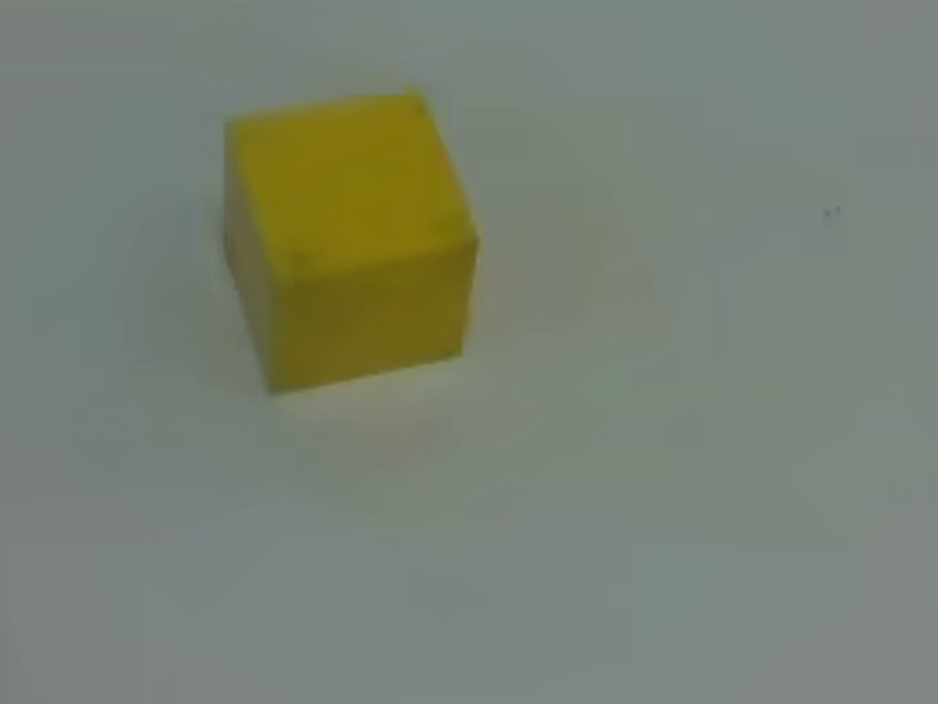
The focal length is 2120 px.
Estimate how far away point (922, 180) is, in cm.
46.0
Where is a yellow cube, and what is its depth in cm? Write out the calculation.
Pixel: (348, 208)
Opposite edges: (325, 108), (377, 369)
Apparent size = √((377 - 325)² + (369 - 108)²) = 266 px
Real size ≈ 5.2 cm
Depth = focal length · real size / apparent size = 2120 · 5.2 / 266 = 41.4 cm
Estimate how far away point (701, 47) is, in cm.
48.1
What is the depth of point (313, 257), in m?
0.389
